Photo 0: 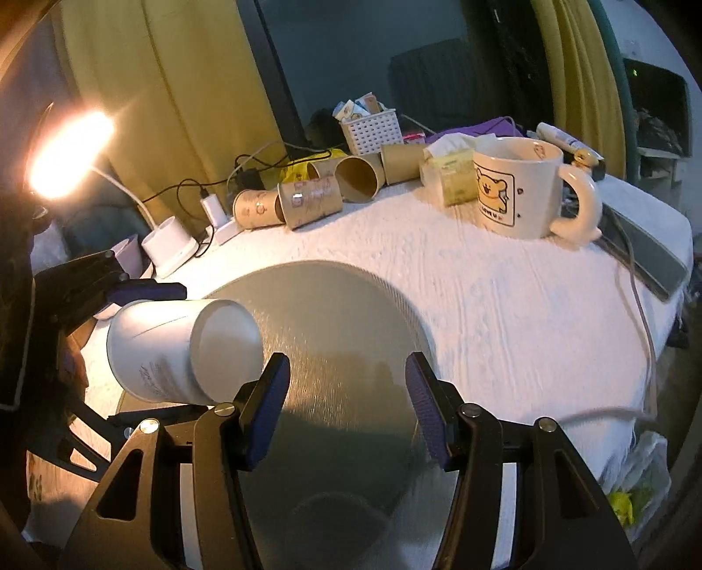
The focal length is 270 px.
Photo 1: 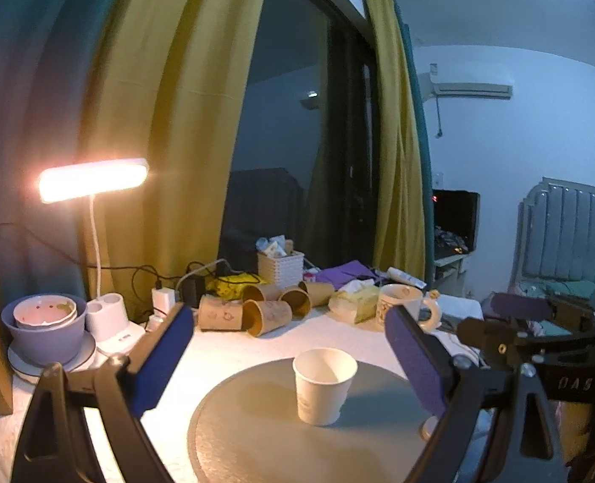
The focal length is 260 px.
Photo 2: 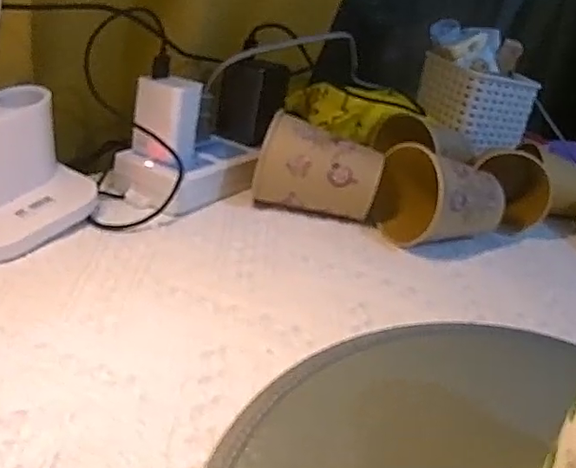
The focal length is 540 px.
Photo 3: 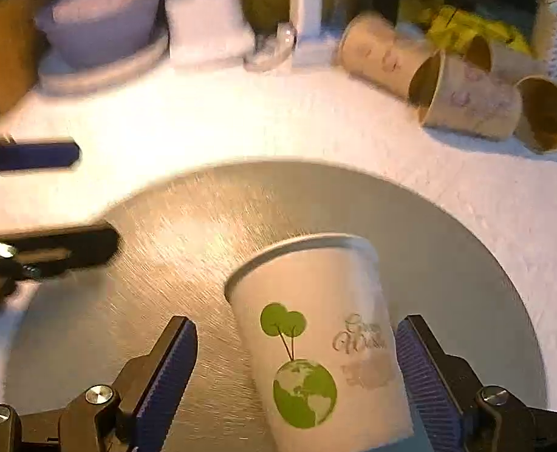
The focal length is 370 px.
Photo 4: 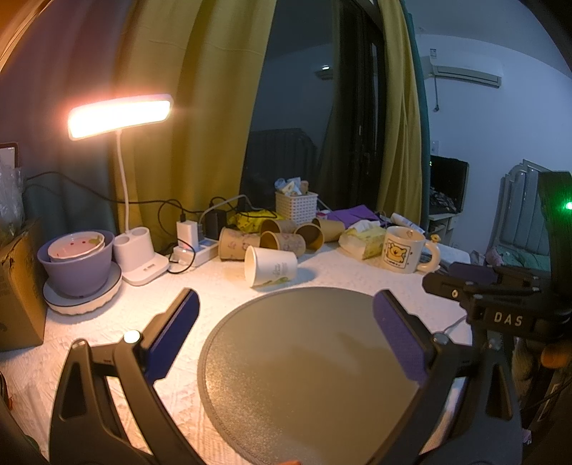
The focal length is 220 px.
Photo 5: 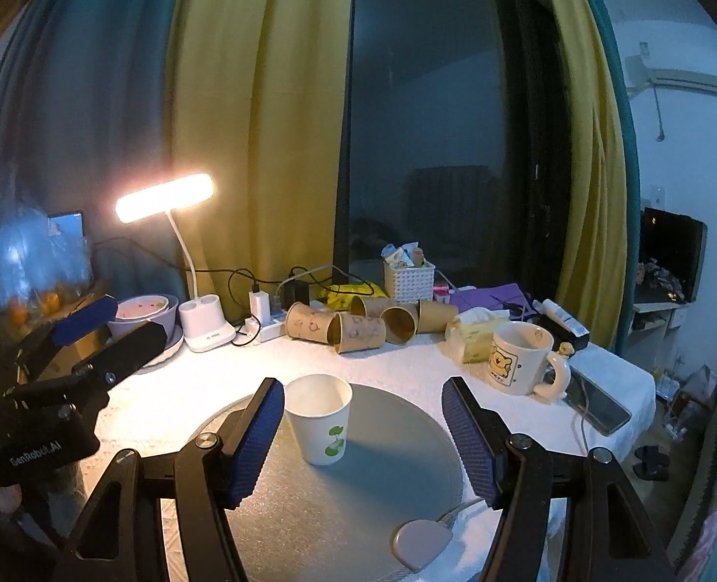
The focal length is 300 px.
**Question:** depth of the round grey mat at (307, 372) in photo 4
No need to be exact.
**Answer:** Roughly 8 in

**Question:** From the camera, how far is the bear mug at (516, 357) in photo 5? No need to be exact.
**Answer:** Roughly 14 in

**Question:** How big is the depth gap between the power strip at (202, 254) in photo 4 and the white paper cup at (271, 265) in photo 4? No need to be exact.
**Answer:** Roughly 3 in

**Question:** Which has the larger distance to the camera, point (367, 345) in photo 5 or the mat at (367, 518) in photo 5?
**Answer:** Point (367, 345) in photo 5

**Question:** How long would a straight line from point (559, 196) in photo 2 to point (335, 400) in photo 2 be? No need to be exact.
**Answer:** Roughly 13 in

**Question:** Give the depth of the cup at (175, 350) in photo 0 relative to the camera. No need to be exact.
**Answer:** Roughly 4 in

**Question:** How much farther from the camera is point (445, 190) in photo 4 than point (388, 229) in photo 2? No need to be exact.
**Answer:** 43 in

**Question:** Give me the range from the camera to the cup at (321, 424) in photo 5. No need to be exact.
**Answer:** Roughly 10 in

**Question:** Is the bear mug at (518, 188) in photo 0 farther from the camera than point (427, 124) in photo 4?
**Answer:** No

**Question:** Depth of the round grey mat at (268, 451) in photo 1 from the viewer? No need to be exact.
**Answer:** Roughly 8 in

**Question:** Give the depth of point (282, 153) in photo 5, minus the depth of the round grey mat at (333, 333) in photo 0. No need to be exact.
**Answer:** 13 in

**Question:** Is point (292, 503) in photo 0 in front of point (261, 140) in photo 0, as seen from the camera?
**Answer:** Yes

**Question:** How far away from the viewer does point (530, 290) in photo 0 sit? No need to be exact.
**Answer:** Roughly 7 in

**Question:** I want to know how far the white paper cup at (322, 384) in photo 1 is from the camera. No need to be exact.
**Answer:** Roughly 9 in

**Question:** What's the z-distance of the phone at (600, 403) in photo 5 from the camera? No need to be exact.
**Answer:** Roughly 12 in

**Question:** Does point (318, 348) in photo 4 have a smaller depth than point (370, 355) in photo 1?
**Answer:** Yes

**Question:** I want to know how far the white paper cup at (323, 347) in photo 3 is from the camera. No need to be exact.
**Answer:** Roughly 5 in

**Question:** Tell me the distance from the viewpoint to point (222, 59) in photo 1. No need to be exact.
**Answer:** Roughly 18 in

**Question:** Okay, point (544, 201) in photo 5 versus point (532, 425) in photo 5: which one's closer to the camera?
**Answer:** Point (532, 425) in photo 5

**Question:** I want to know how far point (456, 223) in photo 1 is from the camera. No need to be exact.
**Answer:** Roughly 67 in

